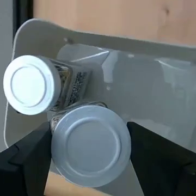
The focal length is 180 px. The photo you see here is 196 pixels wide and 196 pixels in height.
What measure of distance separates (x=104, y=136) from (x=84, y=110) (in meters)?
0.017

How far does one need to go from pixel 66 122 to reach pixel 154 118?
15.0 centimetres

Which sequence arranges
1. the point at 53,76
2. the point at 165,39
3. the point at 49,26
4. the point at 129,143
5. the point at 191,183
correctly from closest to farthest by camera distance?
the point at 191,183 < the point at 129,143 < the point at 53,76 < the point at 49,26 < the point at 165,39

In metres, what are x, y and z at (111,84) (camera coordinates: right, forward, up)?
(0.016, 0.220, 0.016)

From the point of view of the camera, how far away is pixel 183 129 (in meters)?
0.210

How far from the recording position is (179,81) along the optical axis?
0.205 m

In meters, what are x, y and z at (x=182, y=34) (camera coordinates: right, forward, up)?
(0.088, 0.199, 0.067)

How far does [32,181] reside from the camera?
0.064 m

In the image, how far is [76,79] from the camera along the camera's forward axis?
0.165 meters

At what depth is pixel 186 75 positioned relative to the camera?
203 mm

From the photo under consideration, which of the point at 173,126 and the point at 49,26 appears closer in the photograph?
the point at 49,26

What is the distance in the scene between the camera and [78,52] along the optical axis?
0.223 m

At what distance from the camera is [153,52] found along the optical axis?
20.7cm

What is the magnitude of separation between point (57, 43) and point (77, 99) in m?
0.074

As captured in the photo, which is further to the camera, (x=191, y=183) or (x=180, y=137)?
(x=180, y=137)

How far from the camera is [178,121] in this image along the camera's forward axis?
0.210 meters

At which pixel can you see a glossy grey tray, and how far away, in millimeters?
(172, 81), 206 millimeters
